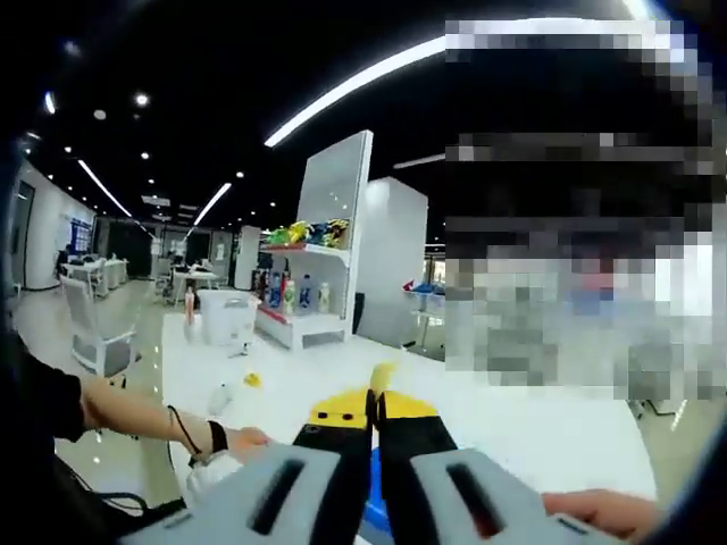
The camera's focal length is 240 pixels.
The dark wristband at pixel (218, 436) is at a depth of 0.222 m.
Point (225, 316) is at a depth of 0.987 m.
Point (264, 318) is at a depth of 1.315 m.
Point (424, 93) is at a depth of 1.862 m.
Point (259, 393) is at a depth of 0.659 m.
